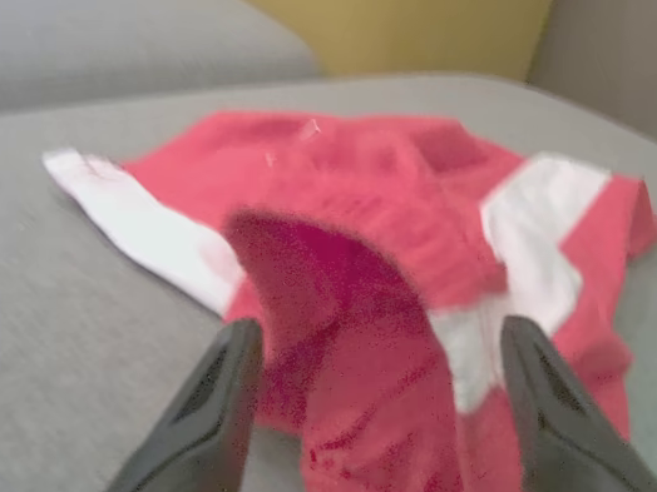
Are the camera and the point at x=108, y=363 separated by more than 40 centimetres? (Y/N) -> N.
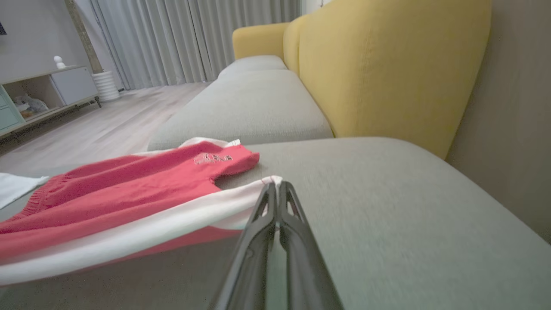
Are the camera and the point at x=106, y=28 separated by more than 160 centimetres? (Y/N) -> Y.
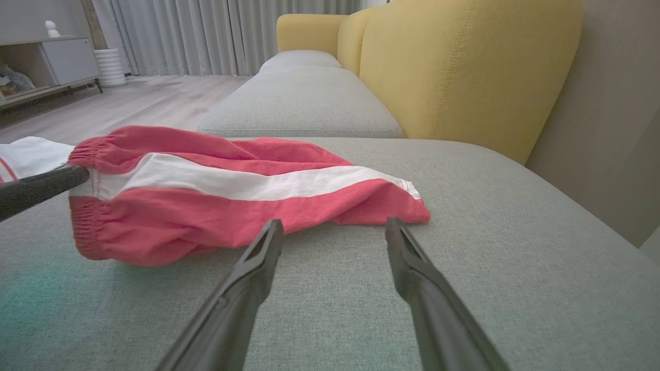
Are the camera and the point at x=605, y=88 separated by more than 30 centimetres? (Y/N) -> Y.
